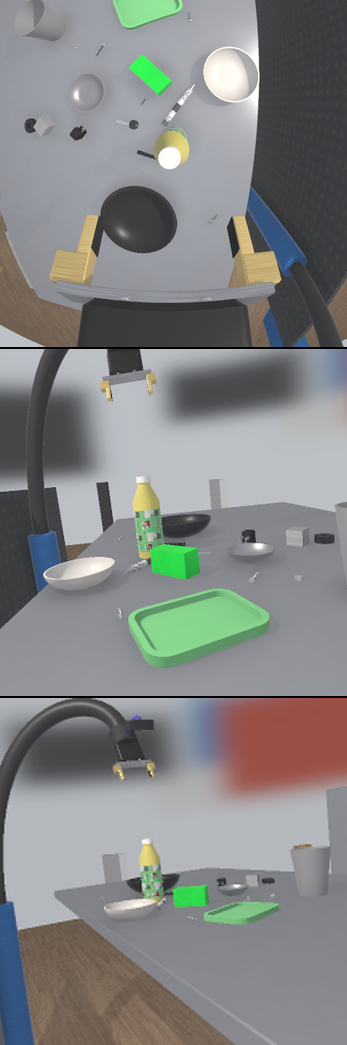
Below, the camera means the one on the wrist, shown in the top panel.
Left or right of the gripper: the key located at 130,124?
left
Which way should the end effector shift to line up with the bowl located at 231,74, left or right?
right
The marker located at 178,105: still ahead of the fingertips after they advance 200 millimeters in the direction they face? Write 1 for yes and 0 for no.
1
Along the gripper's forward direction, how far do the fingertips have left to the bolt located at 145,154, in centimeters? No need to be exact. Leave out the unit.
29
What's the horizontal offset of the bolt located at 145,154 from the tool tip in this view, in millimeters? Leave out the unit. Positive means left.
46
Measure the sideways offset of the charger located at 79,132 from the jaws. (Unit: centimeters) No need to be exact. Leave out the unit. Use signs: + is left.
19
